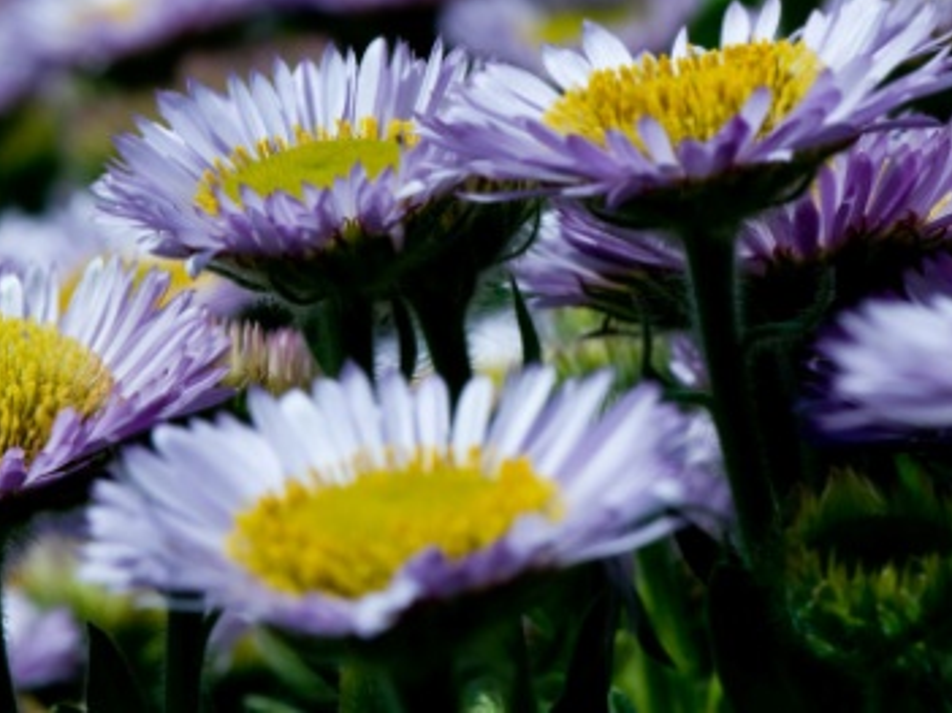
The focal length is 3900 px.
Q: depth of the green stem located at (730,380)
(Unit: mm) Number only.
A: 264
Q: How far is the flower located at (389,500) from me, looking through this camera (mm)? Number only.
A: 241
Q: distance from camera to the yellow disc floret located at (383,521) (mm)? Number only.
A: 238
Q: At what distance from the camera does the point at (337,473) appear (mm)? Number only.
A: 248
